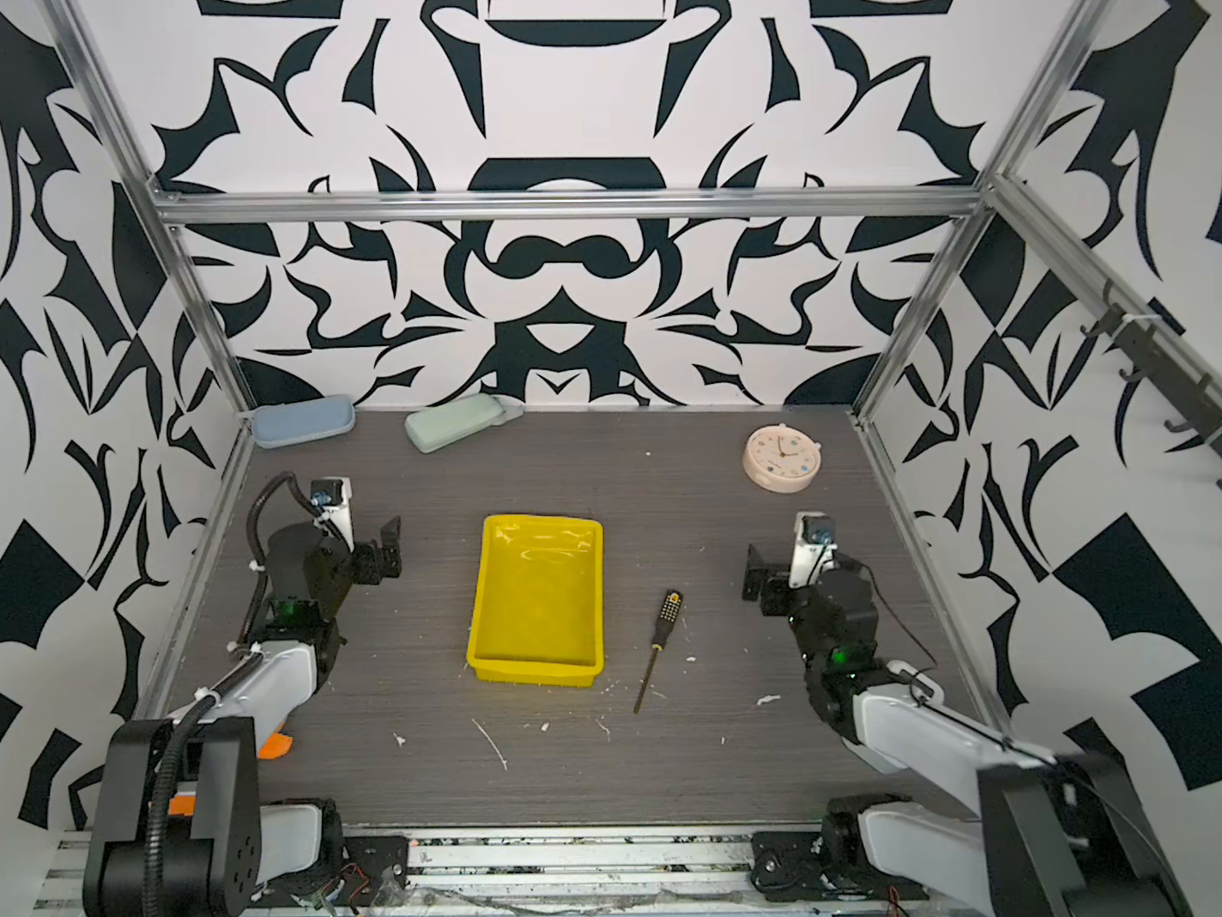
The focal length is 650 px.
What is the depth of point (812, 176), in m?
0.942
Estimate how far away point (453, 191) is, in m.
0.959
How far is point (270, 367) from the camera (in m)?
1.195
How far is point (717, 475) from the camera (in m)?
1.140
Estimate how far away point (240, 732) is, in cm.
45.6
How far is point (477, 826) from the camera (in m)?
0.788
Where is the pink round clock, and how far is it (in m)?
(783, 458), 1.129 m
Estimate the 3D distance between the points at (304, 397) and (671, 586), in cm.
77.0
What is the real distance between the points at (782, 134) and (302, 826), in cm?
101.7
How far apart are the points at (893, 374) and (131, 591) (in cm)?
130.1
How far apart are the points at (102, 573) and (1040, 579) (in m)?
1.242
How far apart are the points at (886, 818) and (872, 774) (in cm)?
22.9
